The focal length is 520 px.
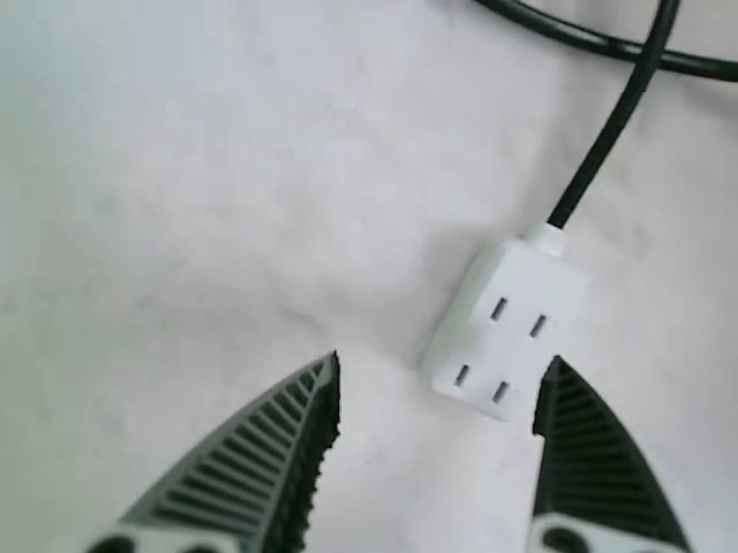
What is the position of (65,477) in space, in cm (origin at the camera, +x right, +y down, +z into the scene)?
(-10.5, 7.4, 18.8)

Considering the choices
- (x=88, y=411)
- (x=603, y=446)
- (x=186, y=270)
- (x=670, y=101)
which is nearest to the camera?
(x=603, y=446)

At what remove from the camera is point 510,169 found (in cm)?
13.9

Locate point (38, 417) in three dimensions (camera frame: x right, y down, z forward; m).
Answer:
(-0.109, 0.051, 0.181)

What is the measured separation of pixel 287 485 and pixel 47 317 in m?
0.117

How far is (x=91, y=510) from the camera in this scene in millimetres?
192

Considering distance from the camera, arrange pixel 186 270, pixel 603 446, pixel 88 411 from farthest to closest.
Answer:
1. pixel 88 411
2. pixel 186 270
3. pixel 603 446

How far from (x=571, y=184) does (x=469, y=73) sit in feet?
0.128

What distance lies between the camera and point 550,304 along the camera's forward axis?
0.475ft

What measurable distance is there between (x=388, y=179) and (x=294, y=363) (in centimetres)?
6.4

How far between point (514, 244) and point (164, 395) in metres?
0.119

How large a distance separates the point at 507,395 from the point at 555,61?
0.091 metres

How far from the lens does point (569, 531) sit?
73 millimetres

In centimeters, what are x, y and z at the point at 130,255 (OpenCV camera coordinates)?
(-6.6, -0.5, 15.5)

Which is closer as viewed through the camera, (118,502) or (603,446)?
(603,446)

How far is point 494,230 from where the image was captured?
0.474ft

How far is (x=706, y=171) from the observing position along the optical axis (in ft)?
0.447

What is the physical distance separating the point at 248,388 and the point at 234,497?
0.084 metres

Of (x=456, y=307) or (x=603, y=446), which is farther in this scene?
(x=456, y=307)

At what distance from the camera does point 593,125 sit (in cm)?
13.4

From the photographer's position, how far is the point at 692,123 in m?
0.133

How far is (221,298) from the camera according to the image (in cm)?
15.7

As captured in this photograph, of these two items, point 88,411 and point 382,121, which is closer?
point 382,121
